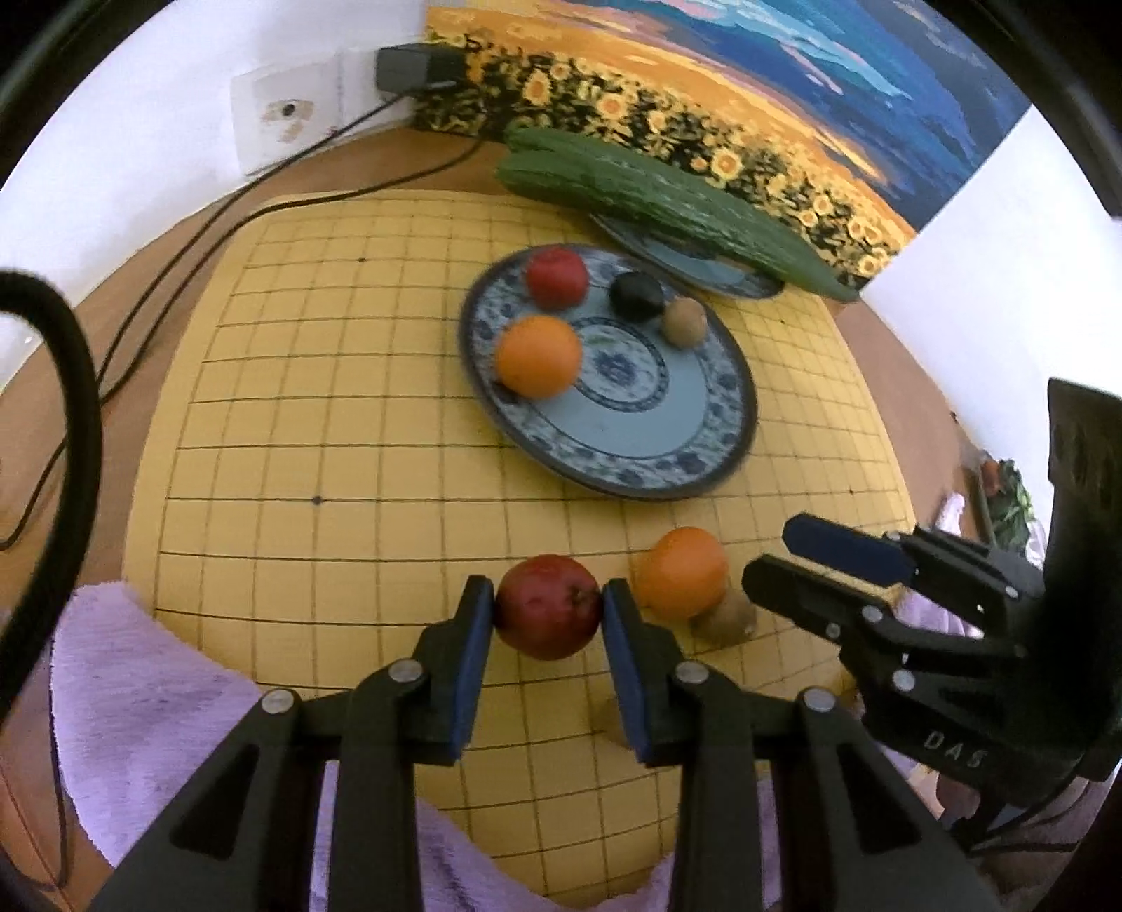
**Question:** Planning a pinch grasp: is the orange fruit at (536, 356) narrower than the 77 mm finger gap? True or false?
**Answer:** True

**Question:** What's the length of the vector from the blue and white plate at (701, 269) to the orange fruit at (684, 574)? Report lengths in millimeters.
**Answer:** 219

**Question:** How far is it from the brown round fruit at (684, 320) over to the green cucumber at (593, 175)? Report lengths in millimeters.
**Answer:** 97

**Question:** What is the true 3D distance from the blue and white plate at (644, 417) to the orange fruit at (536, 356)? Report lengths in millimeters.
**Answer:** 61

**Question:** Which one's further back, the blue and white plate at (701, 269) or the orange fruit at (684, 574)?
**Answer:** blue and white plate

